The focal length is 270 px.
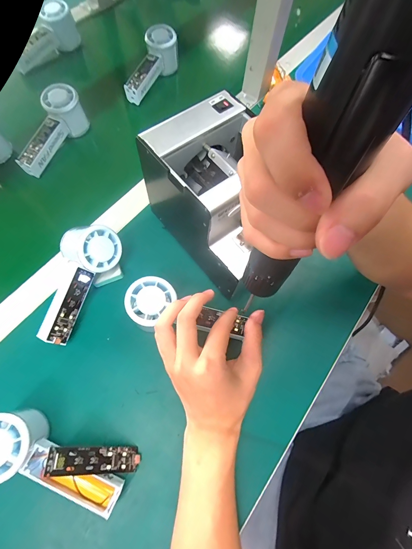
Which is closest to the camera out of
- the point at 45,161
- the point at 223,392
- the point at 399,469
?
the point at 223,392

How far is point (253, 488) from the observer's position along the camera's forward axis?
0.30m

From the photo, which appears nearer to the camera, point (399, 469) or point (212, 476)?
point (212, 476)

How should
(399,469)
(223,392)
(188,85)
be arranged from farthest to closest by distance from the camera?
(188,85), (399,469), (223,392)

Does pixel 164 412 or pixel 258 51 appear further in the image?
pixel 258 51

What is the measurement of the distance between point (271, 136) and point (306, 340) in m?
0.30

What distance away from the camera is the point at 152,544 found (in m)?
0.27

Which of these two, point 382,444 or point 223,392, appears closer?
point 223,392

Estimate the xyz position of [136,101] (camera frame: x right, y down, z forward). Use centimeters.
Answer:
(-13.0, -32.7, 51.2)

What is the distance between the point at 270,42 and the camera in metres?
0.45

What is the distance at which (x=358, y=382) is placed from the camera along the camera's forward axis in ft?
1.64

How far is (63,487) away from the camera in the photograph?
0.26 meters

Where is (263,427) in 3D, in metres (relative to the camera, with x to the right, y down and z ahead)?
(0.070, 0.186, 0.330)

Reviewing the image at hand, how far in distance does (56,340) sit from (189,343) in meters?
0.17

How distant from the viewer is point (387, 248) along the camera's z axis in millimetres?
259

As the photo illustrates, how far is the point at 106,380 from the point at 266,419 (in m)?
0.20

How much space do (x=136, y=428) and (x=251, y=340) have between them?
169mm

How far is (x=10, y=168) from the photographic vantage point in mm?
480

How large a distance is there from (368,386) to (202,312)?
0.39 metres

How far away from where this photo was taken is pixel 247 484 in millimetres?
298

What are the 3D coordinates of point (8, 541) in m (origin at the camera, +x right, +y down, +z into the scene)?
(-0.201, 0.272, 0.276)

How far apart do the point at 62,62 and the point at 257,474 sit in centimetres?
82.2

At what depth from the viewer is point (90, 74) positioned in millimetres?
629
